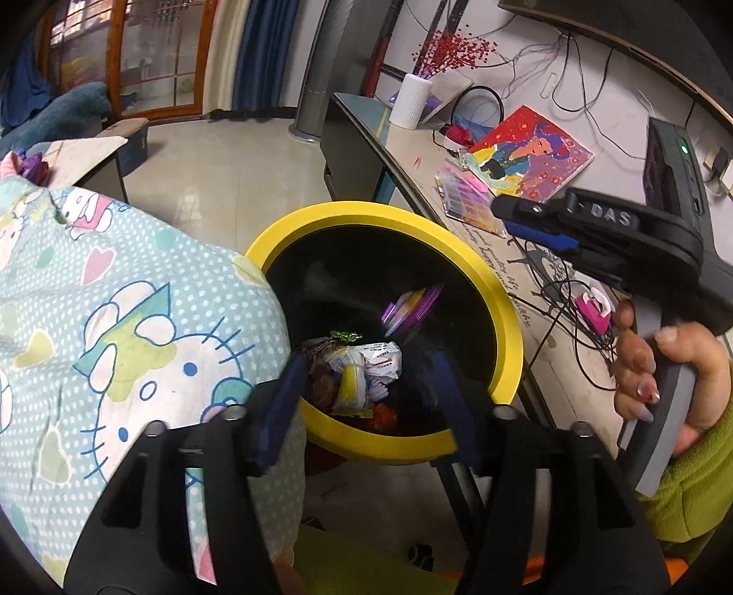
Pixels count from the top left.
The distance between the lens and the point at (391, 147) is 0.690 m.
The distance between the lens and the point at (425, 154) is 0.729 m.
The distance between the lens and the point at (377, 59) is 1.314 m.
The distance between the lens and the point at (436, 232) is 0.328 m.
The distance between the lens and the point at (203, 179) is 1.093 m.
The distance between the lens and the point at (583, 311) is 0.464 m.
